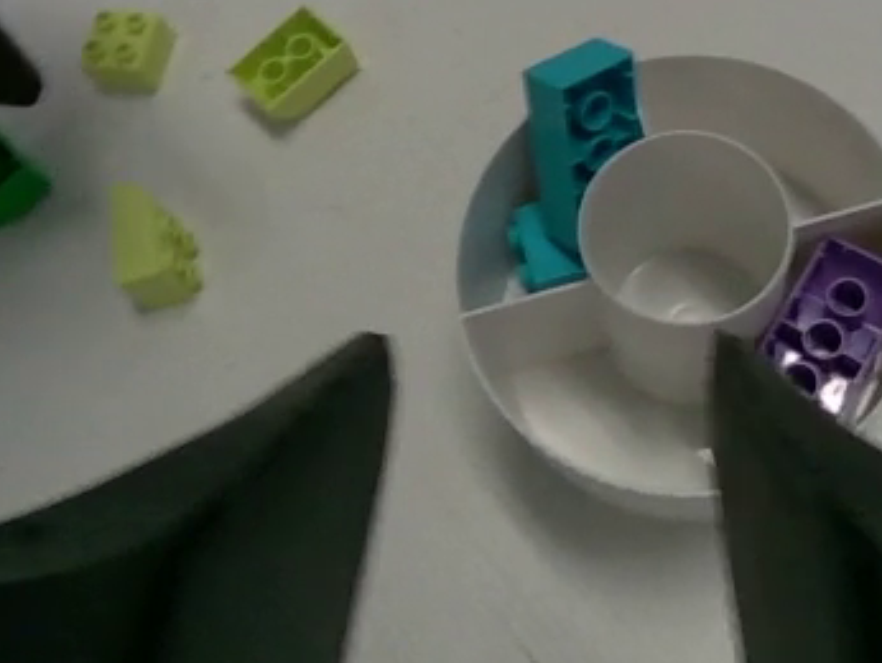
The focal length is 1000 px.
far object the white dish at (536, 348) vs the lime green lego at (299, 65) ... The lime green lego.
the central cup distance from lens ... 33.6 centimeters.
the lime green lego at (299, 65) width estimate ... 4.7 centimeters.
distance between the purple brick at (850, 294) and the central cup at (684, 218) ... 5.9 centimeters.
